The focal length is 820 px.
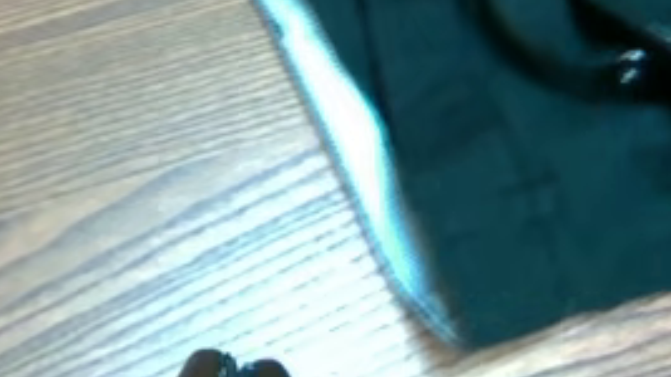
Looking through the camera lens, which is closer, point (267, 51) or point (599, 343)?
point (599, 343)

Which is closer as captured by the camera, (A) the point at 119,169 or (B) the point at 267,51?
(A) the point at 119,169

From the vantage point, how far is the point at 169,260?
13.62 inches

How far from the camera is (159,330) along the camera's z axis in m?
0.34

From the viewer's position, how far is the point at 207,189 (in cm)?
35.9

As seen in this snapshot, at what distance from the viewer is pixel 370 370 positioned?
34.1cm

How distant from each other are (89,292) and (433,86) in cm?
17.4

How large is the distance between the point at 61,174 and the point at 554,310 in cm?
21.4

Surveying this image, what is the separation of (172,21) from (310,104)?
0.261 ft

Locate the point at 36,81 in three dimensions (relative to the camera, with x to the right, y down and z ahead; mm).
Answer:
(-140, -50, 367)

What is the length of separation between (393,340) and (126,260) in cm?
11.5

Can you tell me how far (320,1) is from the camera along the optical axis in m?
0.39

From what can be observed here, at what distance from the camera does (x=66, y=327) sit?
33.1 centimetres

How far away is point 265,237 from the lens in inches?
13.96

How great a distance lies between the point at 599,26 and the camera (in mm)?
377

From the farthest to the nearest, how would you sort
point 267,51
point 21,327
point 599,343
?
point 267,51 > point 599,343 > point 21,327

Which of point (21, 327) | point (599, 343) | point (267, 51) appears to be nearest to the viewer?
point (21, 327)

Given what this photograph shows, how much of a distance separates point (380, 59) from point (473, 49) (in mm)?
43

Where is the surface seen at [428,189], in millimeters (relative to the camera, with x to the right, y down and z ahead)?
(38, 0, 350)

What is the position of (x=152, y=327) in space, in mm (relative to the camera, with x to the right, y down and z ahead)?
(-76, 57, 335)

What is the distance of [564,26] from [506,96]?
4.3 cm

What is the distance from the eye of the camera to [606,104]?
0.37m

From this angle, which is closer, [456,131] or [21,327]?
[21,327]
